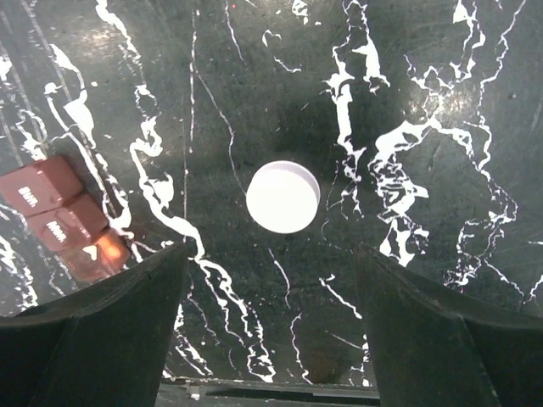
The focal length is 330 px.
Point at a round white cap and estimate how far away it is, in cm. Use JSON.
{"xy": [283, 197], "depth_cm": 17.6}
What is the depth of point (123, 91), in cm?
17.6
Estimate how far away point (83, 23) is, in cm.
16.0
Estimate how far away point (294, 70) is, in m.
0.15
